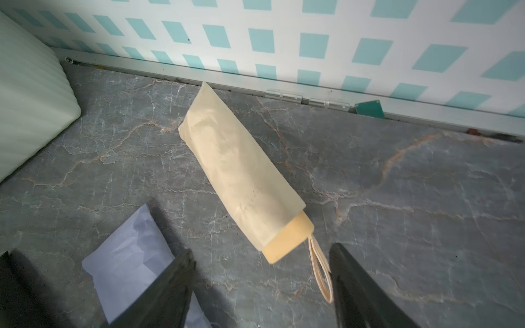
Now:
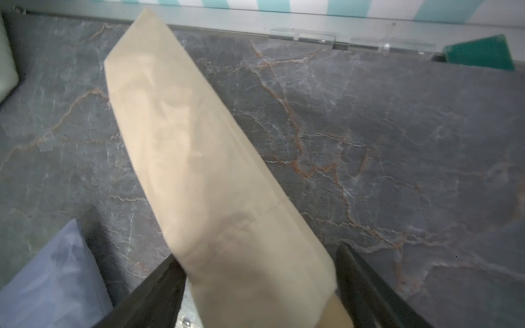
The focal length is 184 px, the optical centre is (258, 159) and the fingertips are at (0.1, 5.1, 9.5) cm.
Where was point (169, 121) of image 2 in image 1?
[227, 140]
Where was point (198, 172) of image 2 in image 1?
[244, 162]
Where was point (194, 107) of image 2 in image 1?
[238, 134]
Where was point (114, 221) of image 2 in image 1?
[170, 205]
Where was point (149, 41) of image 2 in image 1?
[210, 100]
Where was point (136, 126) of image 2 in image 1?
[207, 143]
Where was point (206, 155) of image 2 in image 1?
[247, 156]
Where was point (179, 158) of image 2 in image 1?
[234, 157]
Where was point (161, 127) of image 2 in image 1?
[222, 143]
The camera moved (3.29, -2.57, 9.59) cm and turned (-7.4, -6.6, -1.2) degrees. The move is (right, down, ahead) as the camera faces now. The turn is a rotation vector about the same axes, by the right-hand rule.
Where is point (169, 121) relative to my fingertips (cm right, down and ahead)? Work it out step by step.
Match in image 1: (227, 140)
Lens distortion: small
Without the rotation = (227, 140) rotated by (7.4, 6.6, 1.2) degrees = (249, 115)
Shift in x = 249 - 169 = 80 px
Pixels from centre = 249 - 258 = -9 px
Depth = (focal length * move right - pixels from centre * move ahead) / shift = (184 * 3.29 - (-9) * 9.59) / 80 = (605.36 - (-86.31)) / 80 = 691.67 / 80 = 8.6 cm
Right of the camera = (x - centre x) * depth / focal length = (169 - 258) * 8.6 / 184 = -4.2 cm
Down from the camera = (y - centre y) * depth / focal length = (121 - 159) * 8.6 / 184 = -1.8 cm
From the fingertips = (right, down, depth) - fingertips = (-4.2, -1.8, 8.6) - (0.1, 5.1, 9.5) = (-4.3, -6.9, -0.9) cm
Between the fingers? no
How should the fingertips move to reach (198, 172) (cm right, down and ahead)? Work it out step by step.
Match in image 1: (244, 162)
Lens distortion: small
Without the rotation = (244, 162) rotated by (7.4, 6.6, 1.2) degrees = (265, 138)
Shift in x = 265 - 198 = 67 px
Pixels from centre = 265 - 258 = 7 px
Depth = (focal length * move right - pixels from centre * move ahead) / shift = (184 * 3.29 - 7 * 9.59) / 67 = (605.36 - 67.13) / 67 = 538.23 / 67 = 8.0 cm
Right of the camera = (x - centre x) * depth / focal length = (198 - 258) * 8.0 / 184 = -2.6 cm
Down from the camera = (y - centre y) * depth / focal length = (172 - 159) * 8.0 / 184 = 0.6 cm
From the fingertips = (right, down, depth) - fingertips = (-2.6, 0.6, 8.0) - (0.1, 5.1, 9.5) = (-2.7, -4.5, -1.5) cm
Between the fingers? no
